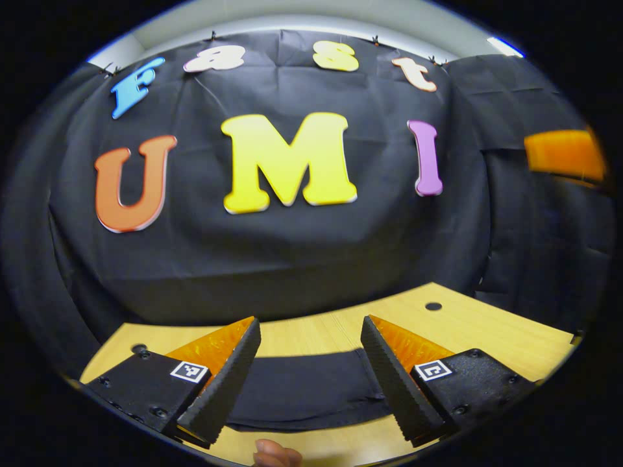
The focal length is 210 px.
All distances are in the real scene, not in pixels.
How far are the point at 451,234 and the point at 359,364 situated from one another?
1.990 ft

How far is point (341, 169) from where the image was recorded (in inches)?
20.48

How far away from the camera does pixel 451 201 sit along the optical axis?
2.043 ft

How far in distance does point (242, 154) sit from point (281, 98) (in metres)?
0.235

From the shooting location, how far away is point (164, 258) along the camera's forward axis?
431 millimetres

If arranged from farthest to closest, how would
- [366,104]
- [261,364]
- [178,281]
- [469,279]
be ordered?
[469,279], [366,104], [178,281], [261,364]

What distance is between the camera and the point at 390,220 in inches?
22.15

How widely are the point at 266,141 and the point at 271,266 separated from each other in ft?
1.186

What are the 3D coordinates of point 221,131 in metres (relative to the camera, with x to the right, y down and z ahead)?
(-0.236, -0.304, 0.446)

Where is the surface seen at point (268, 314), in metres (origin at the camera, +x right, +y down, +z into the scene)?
(-0.117, 0.249, 0.519)

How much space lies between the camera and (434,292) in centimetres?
58.9

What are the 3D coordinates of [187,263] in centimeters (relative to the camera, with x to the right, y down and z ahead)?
(-31.0, 8.3, 44.7)

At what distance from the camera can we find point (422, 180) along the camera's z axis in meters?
0.570

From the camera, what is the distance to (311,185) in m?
0.502

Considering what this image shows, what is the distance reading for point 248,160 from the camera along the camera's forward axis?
0.466m

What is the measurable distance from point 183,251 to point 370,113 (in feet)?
2.325

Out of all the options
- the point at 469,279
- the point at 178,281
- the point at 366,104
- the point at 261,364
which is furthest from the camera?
the point at 469,279

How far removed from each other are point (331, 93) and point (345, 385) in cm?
82.9

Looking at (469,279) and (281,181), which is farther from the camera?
(469,279)

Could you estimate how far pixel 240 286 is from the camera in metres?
0.484

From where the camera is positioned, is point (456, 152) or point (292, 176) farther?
point (456, 152)

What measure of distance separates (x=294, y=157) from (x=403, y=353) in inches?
20.04
